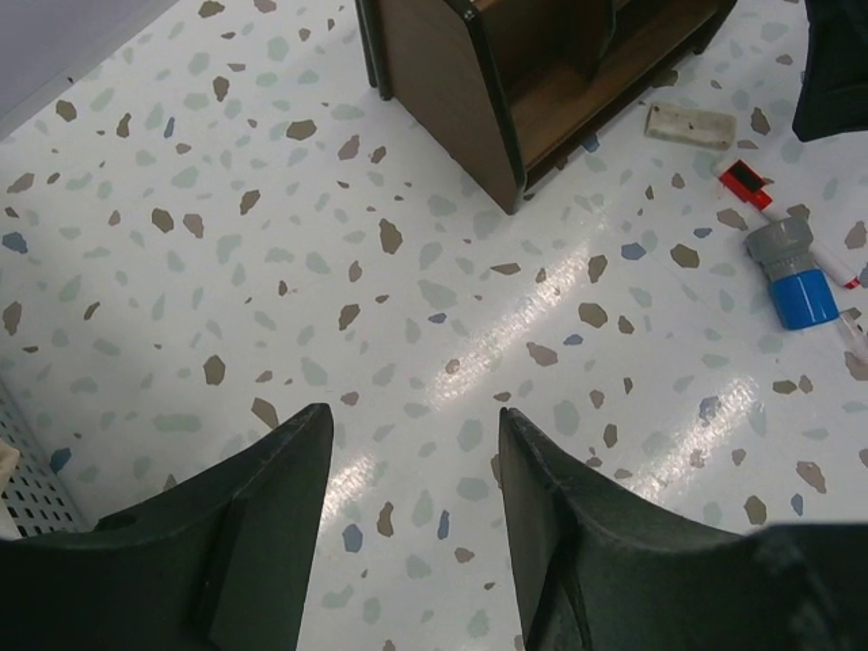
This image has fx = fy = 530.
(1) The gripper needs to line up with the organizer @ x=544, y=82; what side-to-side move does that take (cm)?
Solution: right 7.1
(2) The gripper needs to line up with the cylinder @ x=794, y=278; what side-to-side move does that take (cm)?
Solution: right 21.3
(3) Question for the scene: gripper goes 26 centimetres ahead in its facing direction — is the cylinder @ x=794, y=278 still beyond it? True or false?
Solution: False.
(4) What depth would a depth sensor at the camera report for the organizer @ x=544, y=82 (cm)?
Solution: 31.3
